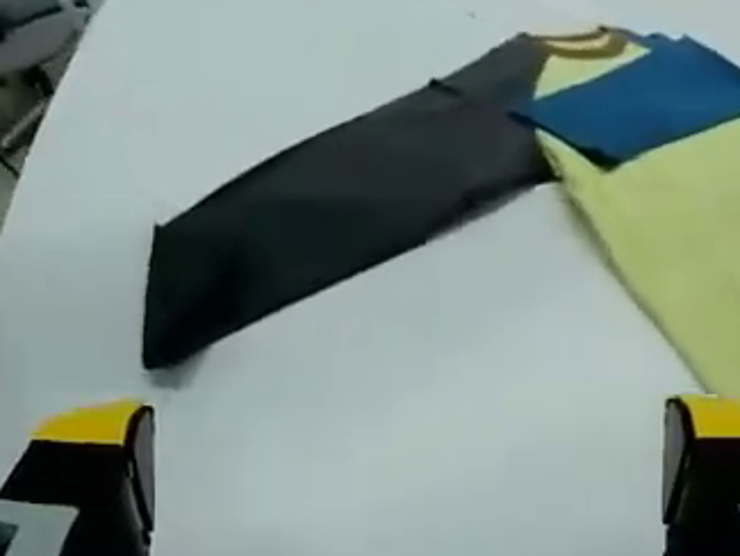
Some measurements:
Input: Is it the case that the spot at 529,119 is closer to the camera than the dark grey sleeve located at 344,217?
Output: no
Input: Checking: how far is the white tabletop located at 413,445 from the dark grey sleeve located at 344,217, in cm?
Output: 13.8 cm
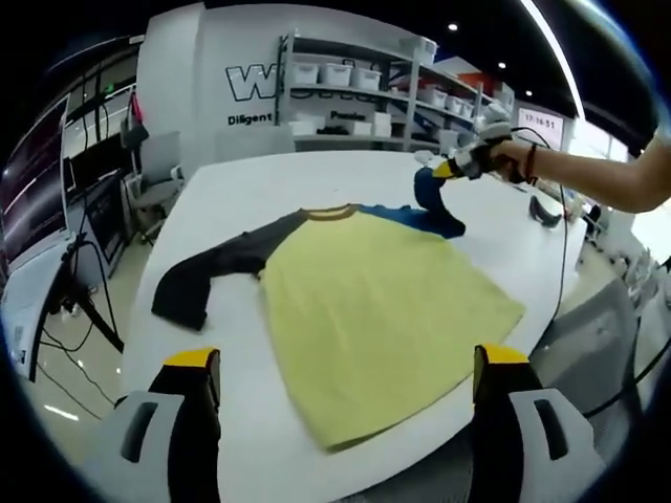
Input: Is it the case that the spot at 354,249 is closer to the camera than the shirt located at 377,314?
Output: no
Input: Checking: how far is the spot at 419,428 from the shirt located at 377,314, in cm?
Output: 15.4 cm
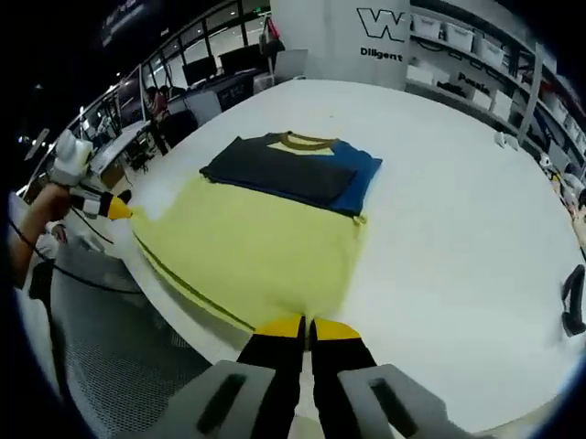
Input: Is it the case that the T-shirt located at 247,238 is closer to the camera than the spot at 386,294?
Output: no
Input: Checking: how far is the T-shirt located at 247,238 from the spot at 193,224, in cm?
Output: 10.5 cm
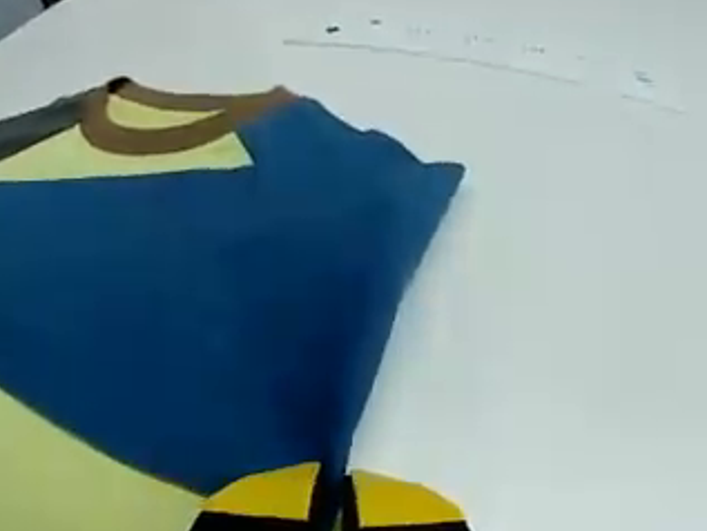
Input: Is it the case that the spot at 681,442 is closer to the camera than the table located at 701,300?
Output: yes
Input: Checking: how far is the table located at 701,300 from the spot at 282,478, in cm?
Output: 17.1 cm
